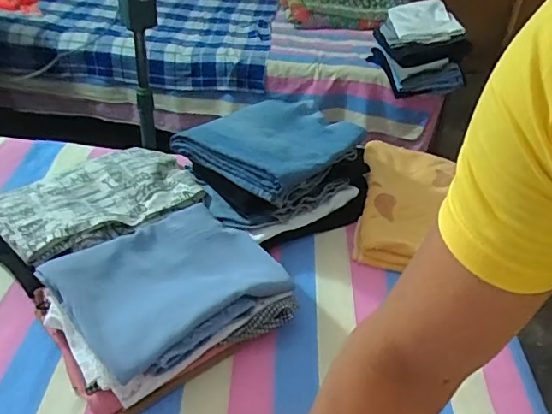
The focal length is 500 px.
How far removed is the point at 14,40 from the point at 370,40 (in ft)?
3.691

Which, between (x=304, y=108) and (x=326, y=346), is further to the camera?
(x=304, y=108)

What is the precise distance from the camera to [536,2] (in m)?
2.315

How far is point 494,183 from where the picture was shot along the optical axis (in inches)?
9.35

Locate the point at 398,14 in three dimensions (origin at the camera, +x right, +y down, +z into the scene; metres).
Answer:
(0.384, -0.602, 1.555)

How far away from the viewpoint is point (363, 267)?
75.7 cm

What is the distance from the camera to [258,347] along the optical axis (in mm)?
641

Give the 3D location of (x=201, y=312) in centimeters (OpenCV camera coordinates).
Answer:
(-8.7, 12.3, 58.8)

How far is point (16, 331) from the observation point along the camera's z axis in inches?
26.08

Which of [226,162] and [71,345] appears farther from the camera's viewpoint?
[226,162]

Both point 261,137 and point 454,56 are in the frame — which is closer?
point 261,137

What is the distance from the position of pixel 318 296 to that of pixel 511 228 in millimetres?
531

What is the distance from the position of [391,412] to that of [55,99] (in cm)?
155.3

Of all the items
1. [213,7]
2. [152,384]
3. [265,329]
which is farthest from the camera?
[213,7]

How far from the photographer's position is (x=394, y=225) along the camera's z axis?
0.817 m

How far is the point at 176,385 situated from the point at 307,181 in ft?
1.130

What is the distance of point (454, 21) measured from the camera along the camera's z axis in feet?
4.832

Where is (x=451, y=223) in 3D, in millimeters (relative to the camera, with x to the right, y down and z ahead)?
(96, 9, 270)

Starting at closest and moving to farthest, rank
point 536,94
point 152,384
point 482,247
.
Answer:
point 536,94, point 482,247, point 152,384

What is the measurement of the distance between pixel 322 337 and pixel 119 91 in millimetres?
1171

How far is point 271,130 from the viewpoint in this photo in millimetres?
846

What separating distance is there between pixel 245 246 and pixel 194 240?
2.88 inches

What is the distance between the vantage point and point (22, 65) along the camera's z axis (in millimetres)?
1507
